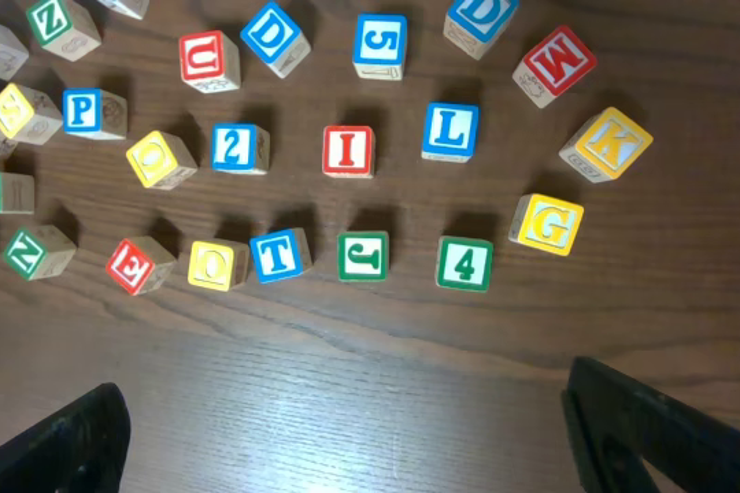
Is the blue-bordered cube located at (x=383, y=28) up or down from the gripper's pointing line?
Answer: up
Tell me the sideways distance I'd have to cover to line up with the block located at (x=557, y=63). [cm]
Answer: 12.7 centimeters to the right
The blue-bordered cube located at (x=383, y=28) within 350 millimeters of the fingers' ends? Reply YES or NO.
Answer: YES
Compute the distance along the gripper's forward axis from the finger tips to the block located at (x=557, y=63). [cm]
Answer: 20.1 centimeters
